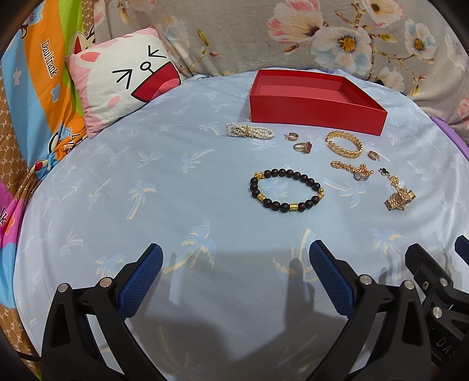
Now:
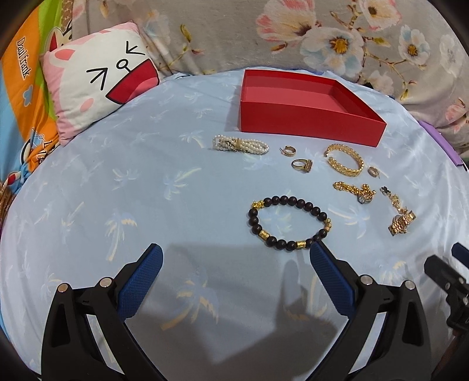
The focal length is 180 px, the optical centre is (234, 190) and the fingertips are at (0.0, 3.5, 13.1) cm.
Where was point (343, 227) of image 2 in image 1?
[336, 197]
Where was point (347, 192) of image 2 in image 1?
[343, 170]
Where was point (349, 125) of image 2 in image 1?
[351, 115]
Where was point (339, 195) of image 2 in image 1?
[335, 172]
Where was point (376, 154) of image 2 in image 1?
[379, 141]
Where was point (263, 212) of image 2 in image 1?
[263, 181]
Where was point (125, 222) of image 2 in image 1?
[146, 190]
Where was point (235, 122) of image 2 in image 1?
[247, 114]
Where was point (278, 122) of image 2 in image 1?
[283, 113]
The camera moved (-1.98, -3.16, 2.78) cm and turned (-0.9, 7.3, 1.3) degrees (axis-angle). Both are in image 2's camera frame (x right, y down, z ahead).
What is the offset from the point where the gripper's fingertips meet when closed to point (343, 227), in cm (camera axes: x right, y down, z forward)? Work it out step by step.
In image 1: (336, 197)
Lens distortion: too large to triangulate
Depth by eye ≈ 14.2 cm
Right of the camera ≈ 10.0 cm
Down from the camera ≈ 3.4 cm
From the fingertips = (right, down, depth) − fingertips = (10.0, 3.4, 14.2) − (0.0, 3.5, 13.1) = (10.0, -0.1, 1.1) cm
Would closing now pinch that exact spot? no
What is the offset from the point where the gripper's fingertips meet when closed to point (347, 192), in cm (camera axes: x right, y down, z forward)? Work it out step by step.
In image 1: (343, 170)
Lens distortion: large, but it has little effect on this depth
Corrected for the turn = (343, 170) rotated by (0.9, -7.3, -1.3) degrees = (313, 166)
Disparity in x = 313 − 347 = -34 px
Pixels from centre = 313 − 234 = 79 px
Depth = (focal length × move right − pixels from centre × move ahead) / disparity = (180 × (-1.98) − 79 × 2.78) / (-34) = (-356.4 − 219.62) / (-34) = -576.02 / (-34) = 16.9 cm
Right of the camera ≈ 12.2 cm
Down from the camera ≈ 0.3 cm
From the fingertips = (right, down, depth) − fingertips = (12.2, 0.3, 16.9) − (0.0, 3.5, 13.1) = (12.2, -3.2, 3.8) cm
Would closing now pinch that exact spot? no
